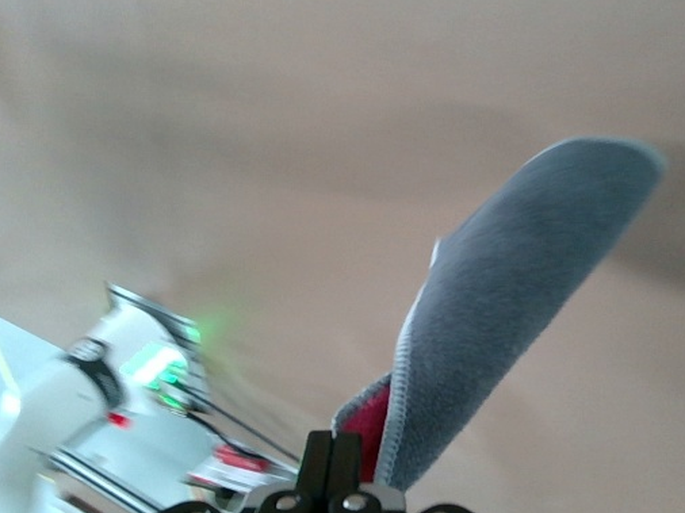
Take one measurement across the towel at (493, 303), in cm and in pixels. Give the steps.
Real size ≈ 5.6 cm
Edge pixels: (432, 253), (535, 338)
Apparent size = √((535 − 432)² + (338 − 253)²) = 134 px
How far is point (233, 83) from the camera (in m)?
0.58
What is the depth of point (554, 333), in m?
0.55
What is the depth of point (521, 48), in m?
0.43
